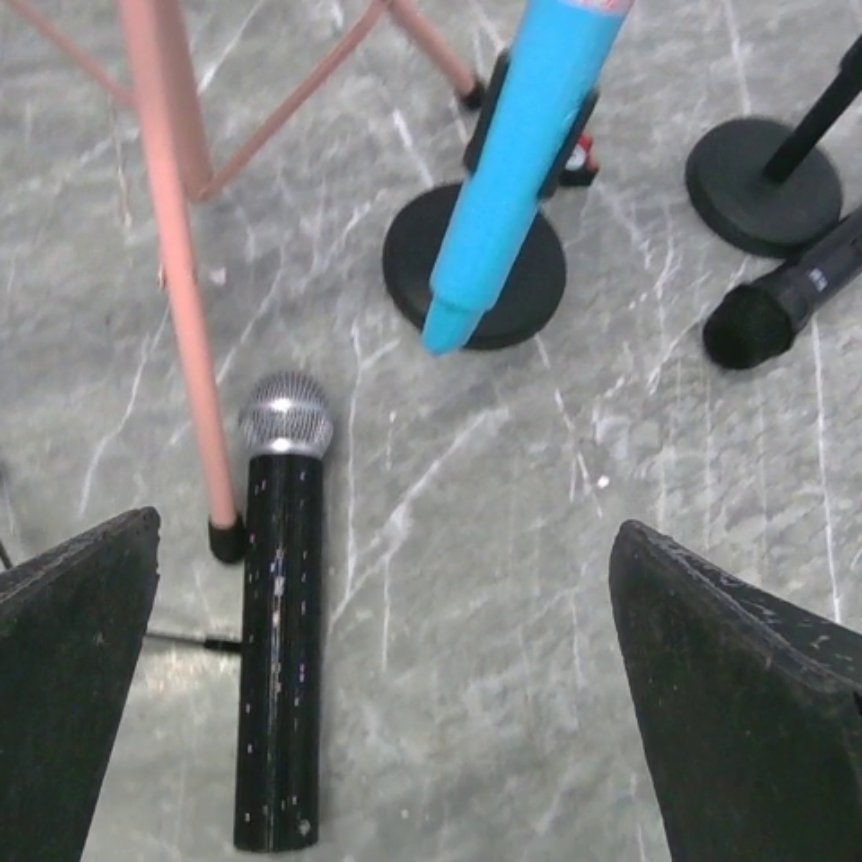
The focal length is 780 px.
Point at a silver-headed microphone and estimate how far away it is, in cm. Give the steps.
Position in the image: (286, 413)
Opposite edges: (242, 611), (319, 612)
Span in pixels = sqrt((319 - 242)**2 + (612 - 611)**2) = 77 px
True span ~ 3.7 cm
Depth = focal length * true span / span in pixels = 780 * 3.7 / 77 = 37.5 cm
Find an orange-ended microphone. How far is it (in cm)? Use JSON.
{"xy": [751, 327], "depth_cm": 44.9}
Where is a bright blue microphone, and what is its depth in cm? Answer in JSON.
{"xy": [471, 243], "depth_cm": 32.6}
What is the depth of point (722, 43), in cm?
58.3
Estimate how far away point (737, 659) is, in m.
0.09
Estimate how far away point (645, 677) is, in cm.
12.5
